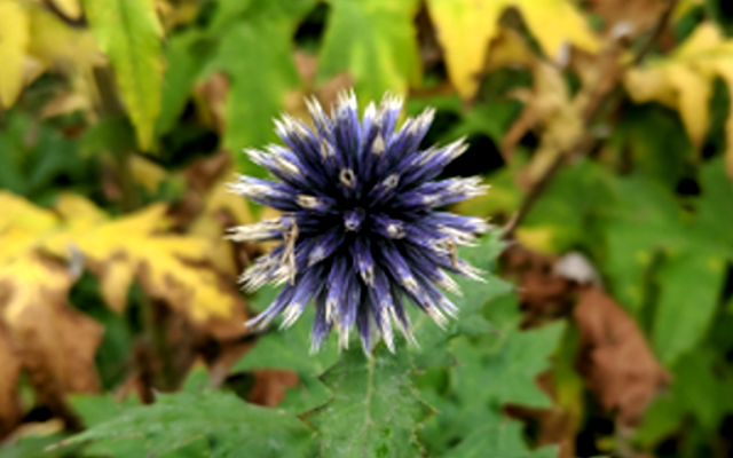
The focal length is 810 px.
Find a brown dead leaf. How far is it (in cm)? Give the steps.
Pixel: (615, 357)
Opposite edges: (586, 287), (640, 417)
Size in pixels = sqrt((640 - 586)^2 + (417 - 287)^2) = 141 px
Real size ≈ 3.5 cm
Distance from the camera = focal length * real size / size in pixels = 810 * 3.5 / 141 = 20.1 cm
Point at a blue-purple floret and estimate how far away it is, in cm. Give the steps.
Pixel: (359, 221)
Opposite edges: (349, 95), (368, 349)
Size in pixels = sqrt((368 - 349)^2 + (349 - 95)^2) = 255 px
Real size ≈ 4.3 cm
Distance from the camera = focal length * real size / size in pixels = 810 * 4.3 / 255 = 13.7 cm
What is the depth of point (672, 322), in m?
0.20
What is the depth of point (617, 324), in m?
0.20
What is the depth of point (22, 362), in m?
0.17
